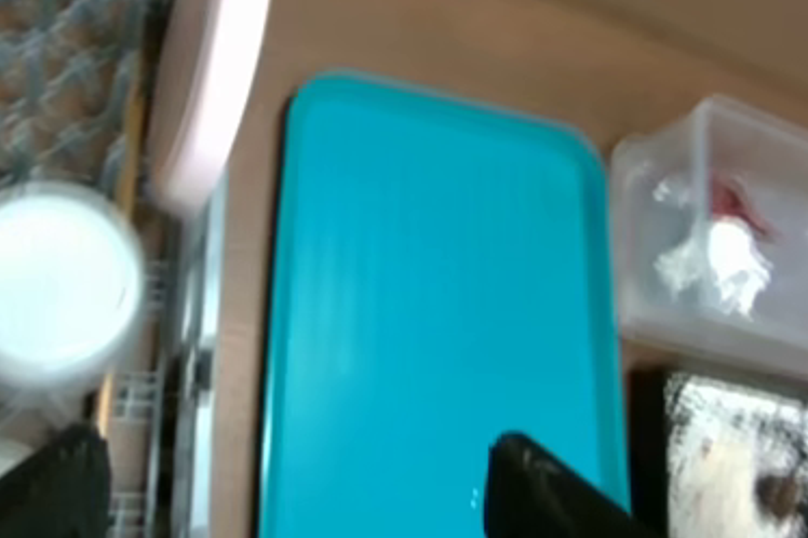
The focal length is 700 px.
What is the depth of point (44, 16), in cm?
48.5
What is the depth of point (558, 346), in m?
0.577
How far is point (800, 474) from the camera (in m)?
0.637
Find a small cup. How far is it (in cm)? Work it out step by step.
Location: (42, 273)
Edge pixels: (41, 182), (41, 394)
Apparent size = 394 - 182 = 212 px
Real size ≈ 10.9 cm
Distance = focal length × real size / apparent size = 700 × 10.9 / 212 = 36.0 cm
